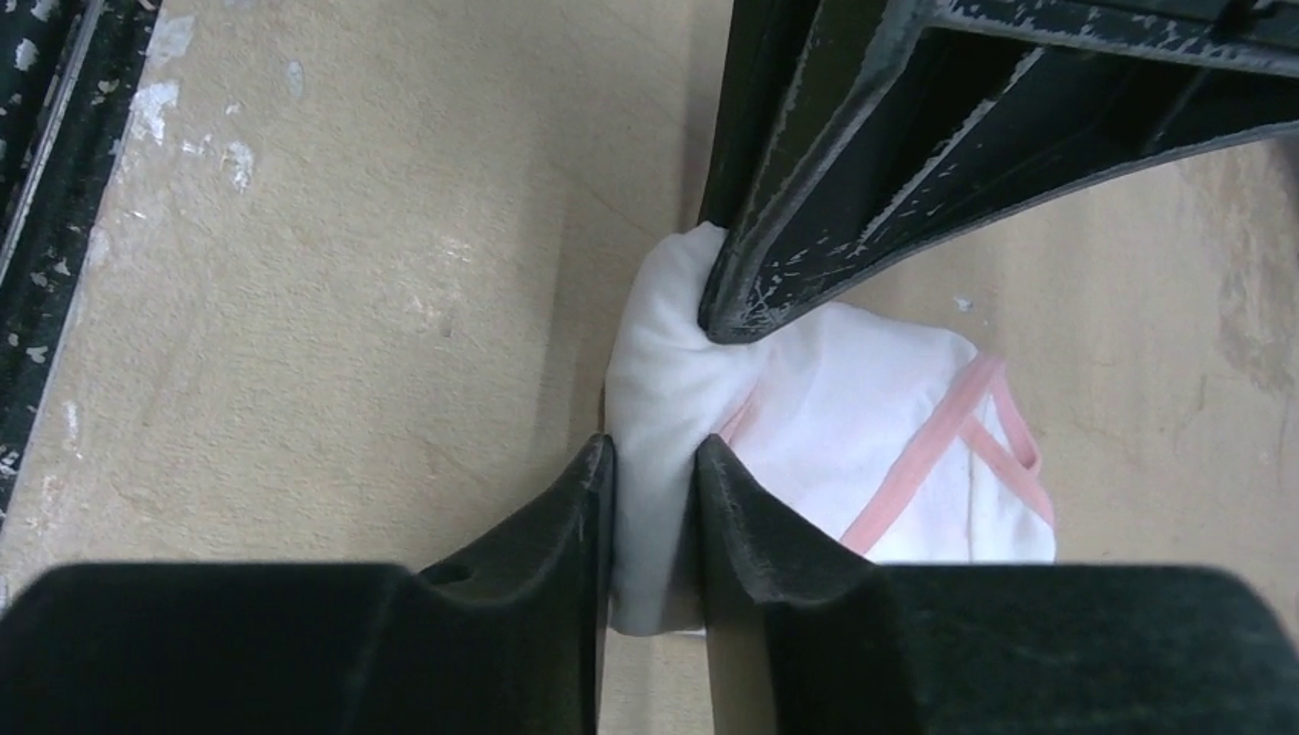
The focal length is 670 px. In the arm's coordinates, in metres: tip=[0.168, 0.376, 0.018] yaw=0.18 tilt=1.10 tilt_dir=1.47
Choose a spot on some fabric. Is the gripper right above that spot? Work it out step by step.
Fabric: at (858, 406)
Going straight down, the gripper lands at: (654, 446)
Gap right in the picture ≈ 0.067 m
Gap up in the picture ≈ 0.012 m
Picture right, in the arm's axes = (cos(yaw), sin(yaw)) = (cos(0.18), sin(0.18)) = (0.984, 0.179)
Picture up, in the arm's axes = (-sin(yaw), cos(yaw)) = (-0.179, 0.984)
Move = gap right × picture right + gap up × picture up = 0.067 × (0.984, 0.179) + 0.012 × (-0.179, 0.984) = (0.064, 0.024) m
New position = tip + move = (0.168, 0.376) + (0.064, 0.024) = (0.232, 0.400) m
Distance to move = √(0.064² + 0.024²) = 0.068 m
Lined up (within 0.02 m)? 0.068 ≥ 0.02, so no
